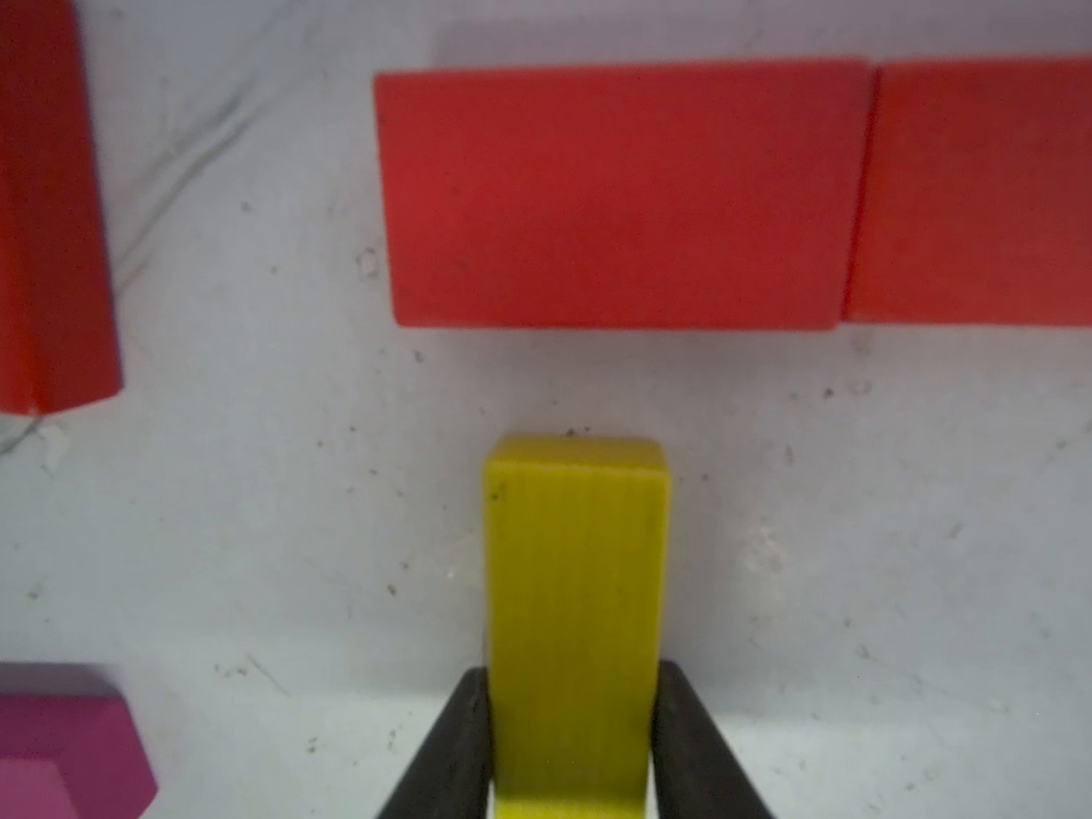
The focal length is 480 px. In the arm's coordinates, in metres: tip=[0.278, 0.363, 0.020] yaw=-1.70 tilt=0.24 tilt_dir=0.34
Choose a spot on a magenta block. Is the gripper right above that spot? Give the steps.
Magenta block: pixel (18, 773)
Going straight down, the gripper lands at: (571, 692)
Offset right in the picture ≈ -0.114 m
Offset up in the picture ≈ -0.020 m
Picture right, in the arm's axes = (cos(yaw), sin(yaw)) = (cos(-1.70), sin(-1.70)) = (-0.129, -0.992)
Picture up, in the arm's axes = (-sin(yaw), cos(yaw)) = (0.992, -0.129)
Move = offset right * picture right + offset up * picture up = -0.114 * (-0.129, -0.992) + (-0.020) * (0.992, -0.129) = (-0.005, 0.116) m
Target = tip + move = (0.278, 0.363) + (-0.005, 0.116) = (0.273, 0.479) m
Distance to move = sqrt((-0.005)^2 + 0.116^2) = 0.116 m
Lined up (within 0.02 m)? 0.116 >= 0.02, so no
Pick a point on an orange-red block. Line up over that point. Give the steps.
Orange-red block: pixel (1063, 188)
Going straight down, the gripper lands at: (571, 692)
Offset right in the picture ≈ 0.059 m
Offset up in the picture ≈ 0.083 m
Picture right, in the arm's axes = (cos(yaw), sin(yaw)) = (cos(-1.70), sin(-1.70)) = (-0.129, -0.992)
Picture up, in the arm's axes = (-sin(yaw), cos(yaw)) = (0.992, -0.129)
Move = offset right * picture right + offset up * picture up = 0.059 * (-0.129, -0.992) + 0.083 * (0.992, -0.129) = (0.075, -0.069) m
Target = tip + move = (0.278, 0.363) + (0.075, -0.069) = (0.353, 0.294) m
Distance to move = sqrt(0.075^2 + (-0.069)^2) = 0.102 m
Lined up to begin with (within 0.02 m)? 0.102 >= 0.02, so no
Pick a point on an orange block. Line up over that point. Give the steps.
Orange block: pixel (3, 328)
Going straight down, the gripper lands at: (571, 692)
Offset right in the picture ≈ -0.087 m
Offset up in the picture ≈ 0.066 m
Picture right, in the arm's axes = (cos(yaw), sin(yaw)) = (cos(-1.70), sin(-1.70)) = (-0.129, -0.992)
Picture up, in the arm's axes = (-sin(yaw), cos(yaw)) = (0.992, -0.129)
Move = offset right * picture right + offset up * picture up = -0.087 * (-0.129, -0.992) + 0.066 * (0.992, -0.129) = (0.077, 0.078) m
Target = tip + move = (0.278, 0.363) + (0.077, 0.078) = (0.355, 0.441) m
Distance to move = sqrt(0.077^2 + 0.078^2) = 0.110 m
Lined up to begin with (within 0.02 m)? 0.110 >= 0.02, so no
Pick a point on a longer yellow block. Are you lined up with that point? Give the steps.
Longer yellow block: pixel (579, 497)
Going straight down, the gripper lands at: (571, 692)
Offset right in the picture ≈ 0.002 m
Offset up in the picture ≈ 0.044 m
Picture right, in the arm's axes = (cos(yaw), sin(yaw)) = (cos(-1.70), sin(-1.70)) = (-0.129, -0.992)
Picture up, in the arm's axes = (-sin(yaw), cos(yaw)) = (0.992, -0.129)
Move = offset right * picture right + offset up * picture up = 0.002 * (-0.129, -0.992) + 0.044 * (0.992, -0.129) = (0.043, -0.008) m
Target = tip + move = (0.278, 0.363) + (0.043, -0.008) = (0.321, 0.355) m
Distance to move = sqrt(0.043^2 + (-0.008)^2) = 0.044 m
Lined up (within 0.02 m)? 0.044 >= 0.02, so no
